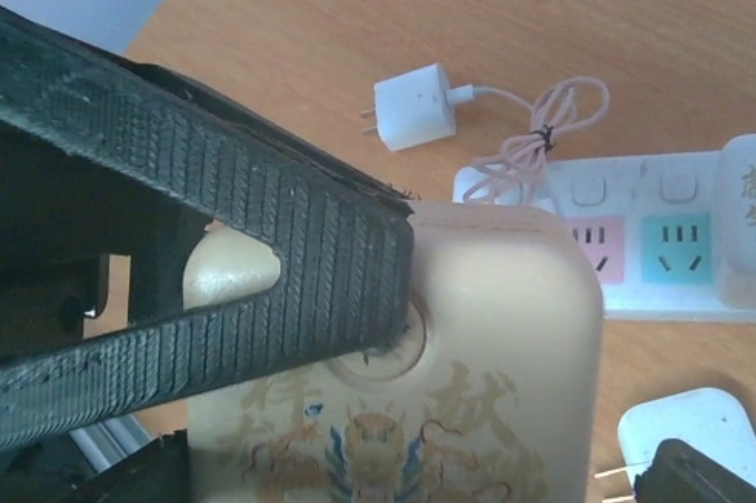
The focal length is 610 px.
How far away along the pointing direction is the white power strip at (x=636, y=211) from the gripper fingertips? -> 20.2 centimeters.
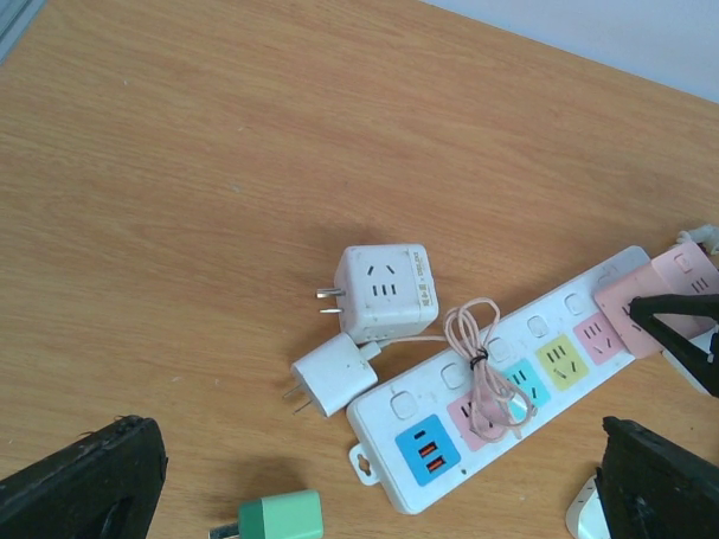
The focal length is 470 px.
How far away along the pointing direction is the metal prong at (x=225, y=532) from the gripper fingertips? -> 9.5 centimeters.
